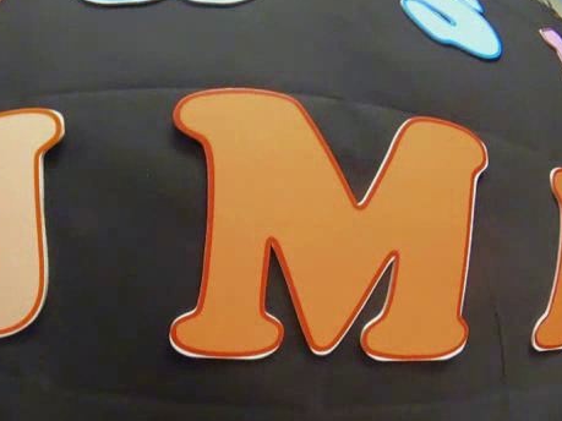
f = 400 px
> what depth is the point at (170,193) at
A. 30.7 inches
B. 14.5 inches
B.
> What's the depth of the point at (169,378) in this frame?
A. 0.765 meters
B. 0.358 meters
B.
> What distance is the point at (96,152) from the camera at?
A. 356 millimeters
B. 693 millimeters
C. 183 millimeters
A.
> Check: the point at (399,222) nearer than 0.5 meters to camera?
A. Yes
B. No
A.
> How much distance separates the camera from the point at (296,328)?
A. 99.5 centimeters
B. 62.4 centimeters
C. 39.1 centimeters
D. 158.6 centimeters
C.
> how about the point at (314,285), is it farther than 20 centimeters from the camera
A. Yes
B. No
A.
